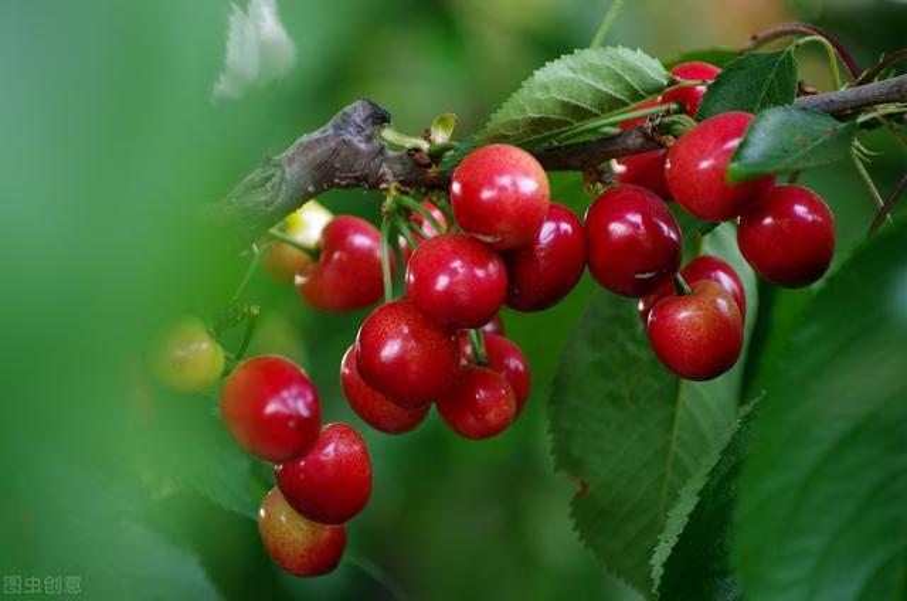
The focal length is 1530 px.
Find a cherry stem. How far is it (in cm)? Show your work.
Position in the image: (805, 31)
Edge pixels: (750, 36), (859, 65)
Apparent size = √((859 - 750)² + (65 - 36)²) = 113 px
Physical size ≈ 2.4 cm
Depth = focal length · physical size / apparent size = 1530 · 2.4 / 113 = 32.5 cm
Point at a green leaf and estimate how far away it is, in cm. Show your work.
Position in the image: (632, 427)
Edge pixels: (612, 569), (709, 234)
Apparent size = √((709 - 612)² + (569 - 234)²) = 349 px
Physical size ≈ 8.0 cm
Depth = focal length · physical size / apparent size = 1530 · 8.0 / 349 = 35.1 cm
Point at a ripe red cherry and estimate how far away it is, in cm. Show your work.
Position in the image: (632, 241)
Edge pixels: (618, 186), (644, 295)
Apparent size = √((644 - 618)² + (295 - 186)²) = 112 px
Physical size ≈ 2.0 cm
Depth = focal length · physical size / apparent size = 1530 · 2.0 / 112 = 27.3 cm
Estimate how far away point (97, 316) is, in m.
0.149
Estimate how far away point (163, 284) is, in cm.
15.3
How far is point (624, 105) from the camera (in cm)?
27.8
